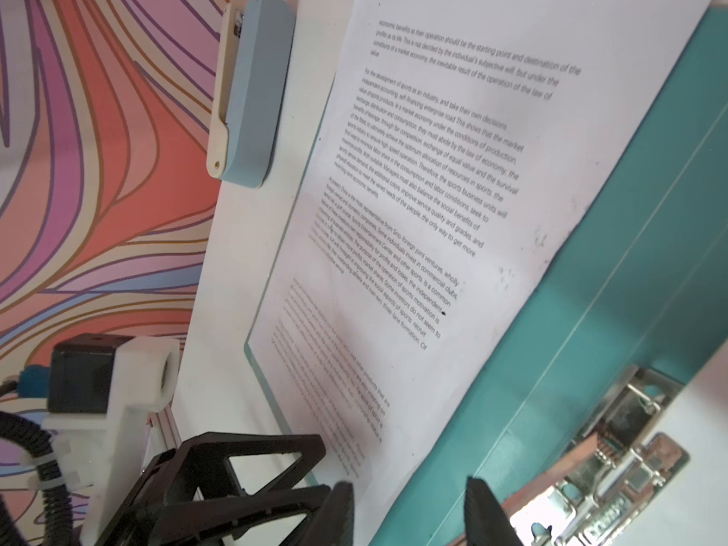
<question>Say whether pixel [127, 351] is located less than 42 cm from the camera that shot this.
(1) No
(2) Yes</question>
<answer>2</answer>
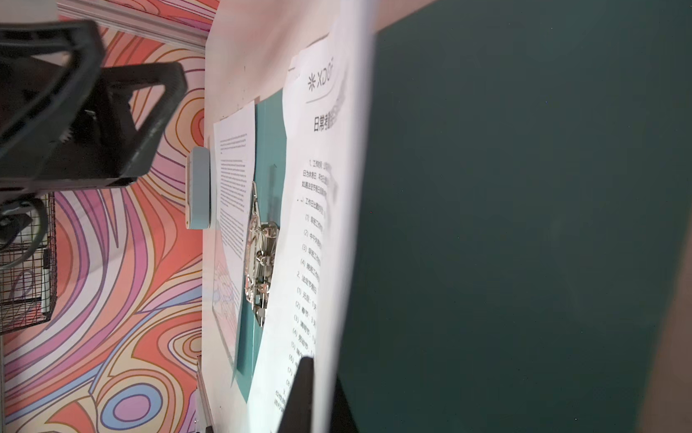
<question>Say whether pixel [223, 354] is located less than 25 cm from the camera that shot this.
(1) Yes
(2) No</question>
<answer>2</answer>
